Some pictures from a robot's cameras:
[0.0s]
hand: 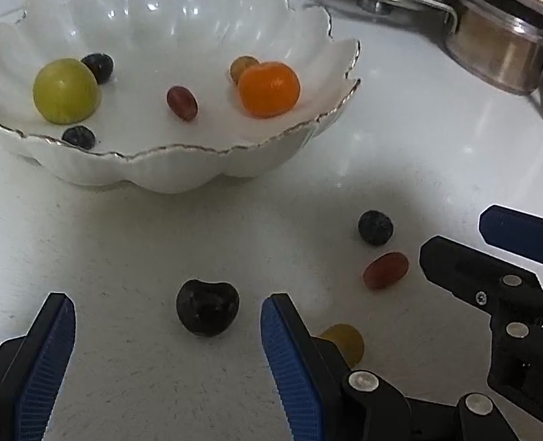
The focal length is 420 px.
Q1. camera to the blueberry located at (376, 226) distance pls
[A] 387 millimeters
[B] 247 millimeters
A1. B

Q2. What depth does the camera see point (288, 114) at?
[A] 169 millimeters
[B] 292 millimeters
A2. B

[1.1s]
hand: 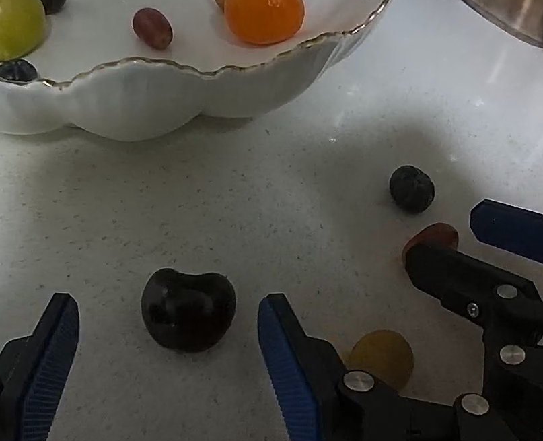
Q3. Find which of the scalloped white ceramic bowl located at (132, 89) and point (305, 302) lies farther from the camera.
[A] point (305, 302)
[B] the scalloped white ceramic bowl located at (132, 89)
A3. A

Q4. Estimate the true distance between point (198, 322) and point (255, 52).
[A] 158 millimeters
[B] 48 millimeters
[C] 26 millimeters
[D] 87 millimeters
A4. A

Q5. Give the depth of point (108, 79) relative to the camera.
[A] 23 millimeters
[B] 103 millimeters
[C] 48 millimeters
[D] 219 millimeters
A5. B

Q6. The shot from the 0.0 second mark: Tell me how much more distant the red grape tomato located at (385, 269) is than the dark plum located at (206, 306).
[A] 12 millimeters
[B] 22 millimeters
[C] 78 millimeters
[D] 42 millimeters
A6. D

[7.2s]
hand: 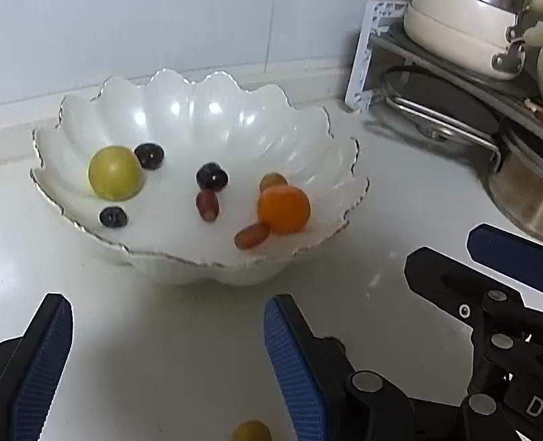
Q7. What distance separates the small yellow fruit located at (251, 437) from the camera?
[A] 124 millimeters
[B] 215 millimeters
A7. B

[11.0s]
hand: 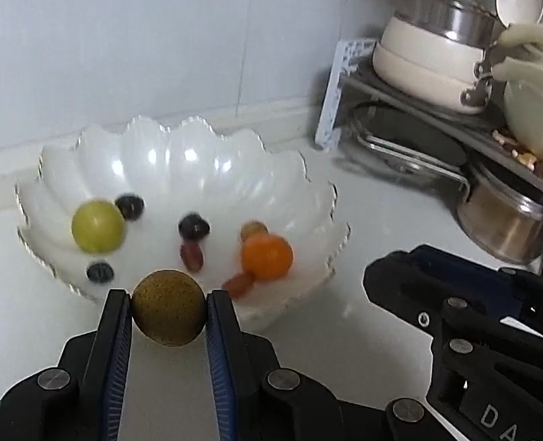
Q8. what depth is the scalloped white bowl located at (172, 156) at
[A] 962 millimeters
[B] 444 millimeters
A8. B

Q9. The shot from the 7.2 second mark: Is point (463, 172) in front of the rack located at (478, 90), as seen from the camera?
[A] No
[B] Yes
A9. A

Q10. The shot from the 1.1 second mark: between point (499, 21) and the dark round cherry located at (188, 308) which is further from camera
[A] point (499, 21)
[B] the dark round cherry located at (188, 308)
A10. A

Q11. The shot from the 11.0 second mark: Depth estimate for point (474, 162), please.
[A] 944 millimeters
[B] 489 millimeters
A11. B

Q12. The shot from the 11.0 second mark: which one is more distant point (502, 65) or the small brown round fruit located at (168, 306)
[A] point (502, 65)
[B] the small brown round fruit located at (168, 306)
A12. A

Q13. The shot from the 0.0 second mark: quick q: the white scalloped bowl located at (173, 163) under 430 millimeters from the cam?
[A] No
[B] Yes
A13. B

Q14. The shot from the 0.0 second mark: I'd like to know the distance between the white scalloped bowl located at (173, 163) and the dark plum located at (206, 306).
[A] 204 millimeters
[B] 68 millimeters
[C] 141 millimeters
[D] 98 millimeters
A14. B

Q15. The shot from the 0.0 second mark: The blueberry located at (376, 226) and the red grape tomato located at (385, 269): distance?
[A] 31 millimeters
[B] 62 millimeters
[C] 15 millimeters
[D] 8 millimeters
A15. A

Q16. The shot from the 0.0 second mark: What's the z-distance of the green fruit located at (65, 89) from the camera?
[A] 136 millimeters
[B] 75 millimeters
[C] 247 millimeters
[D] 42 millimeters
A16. C

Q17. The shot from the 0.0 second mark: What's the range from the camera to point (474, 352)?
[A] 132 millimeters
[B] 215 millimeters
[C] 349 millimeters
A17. B

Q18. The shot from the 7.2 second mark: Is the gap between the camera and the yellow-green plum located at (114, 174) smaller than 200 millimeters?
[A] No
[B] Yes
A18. A

